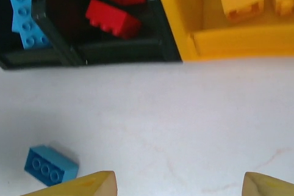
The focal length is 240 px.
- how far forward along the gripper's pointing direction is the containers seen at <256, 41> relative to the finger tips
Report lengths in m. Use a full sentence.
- Ignoring sideways offset, the containers seen at <256, 41> is ahead of the fingertips along the approach axis by 0.113 m.
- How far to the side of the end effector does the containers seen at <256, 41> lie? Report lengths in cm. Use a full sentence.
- Lining my fingers up with the containers seen at <256, 41> takes a sideways move of 5.9 cm to the right.
